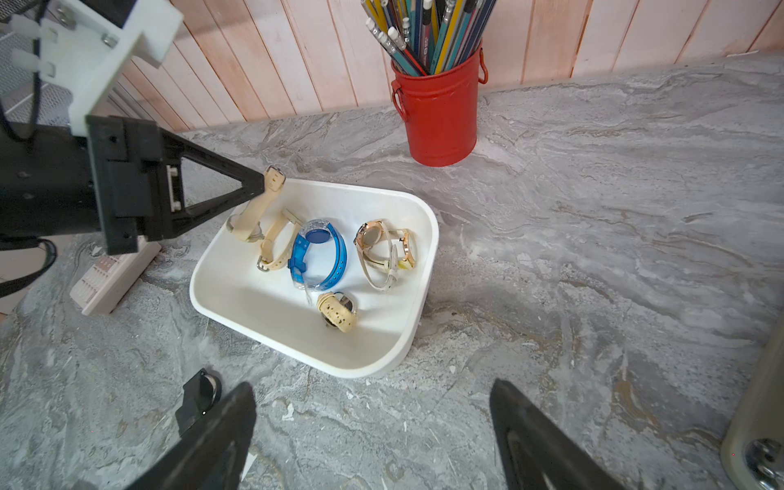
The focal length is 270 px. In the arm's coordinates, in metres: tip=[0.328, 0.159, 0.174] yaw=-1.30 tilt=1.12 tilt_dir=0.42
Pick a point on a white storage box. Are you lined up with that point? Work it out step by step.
White storage box: at (254, 300)
Going straight down, the gripper lands at: (435, 433)
Error right in the picture ≈ -0.201 m
Error up in the picture ≈ 0.126 m
Picture right, in the arm's axes = (cos(yaw), sin(yaw)) = (cos(-1.30), sin(-1.30)) = (0.267, -0.964)
Picture up, in the arm's axes = (-sin(yaw), cos(yaw)) = (0.964, 0.267)
Move = error right · picture right + error up · picture up = -0.201 · (0.267, -0.964) + 0.126 · (0.964, 0.267) = (0.068, 0.227) m
Target = tip + move = (0.328, 0.159) + (0.068, 0.227) = (0.396, 0.386) m
Length of the move = √(0.068² + 0.227²) = 0.237 m
Lined up (within 0.02 m)? 0.237 ≥ 0.02, so no
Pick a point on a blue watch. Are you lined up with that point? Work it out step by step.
Blue watch: at (317, 232)
Going straight down, the gripper lands at: (435, 433)
Error right in the picture ≈ -0.114 m
Error up in the picture ≈ 0.187 m
Picture right, in the arm's axes = (cos(yaw), sin(yaw)) = (cos(-1.30), sin(-1.30)) = (0.267, -0.964)
Picture up, in the arm's axes = (-sin(yaw), cos(yaw)) = (0.964, 0.267)
Move = error right · picture right + error up · picture up = -0.114 · (0.267, -0.964) + 0.187 · (0.964, 0.267) = (0.150, 0.160) m
Target = tip + move = (0.328, 0.159) + (0.150, 0.160) = (0.478, 0.319) m
Length of the move = √(0.150² + 0.160²) = 0.219 m
Lined up (within 0.02 m)? 0.219 ≥ 0.02, so no
